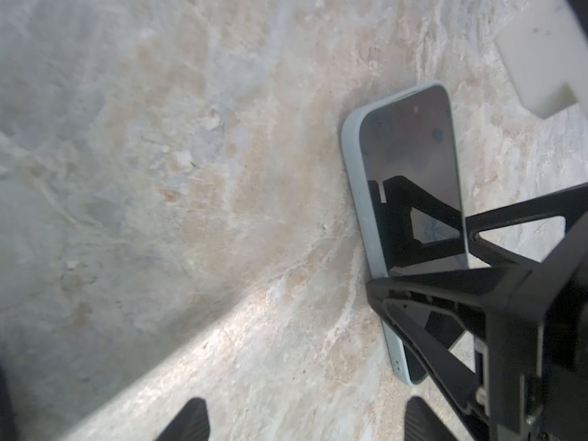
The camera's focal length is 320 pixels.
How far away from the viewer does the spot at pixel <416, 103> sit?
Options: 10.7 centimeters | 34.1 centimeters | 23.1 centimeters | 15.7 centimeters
15.7 centimeters
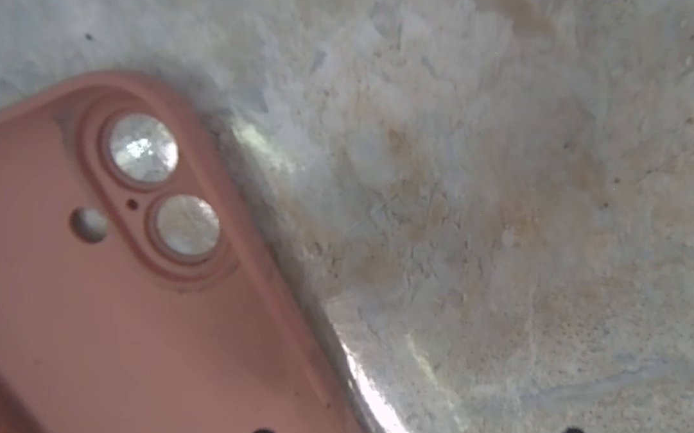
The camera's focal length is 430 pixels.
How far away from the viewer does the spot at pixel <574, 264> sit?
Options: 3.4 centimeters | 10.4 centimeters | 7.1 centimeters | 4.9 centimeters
10.4 centimeters
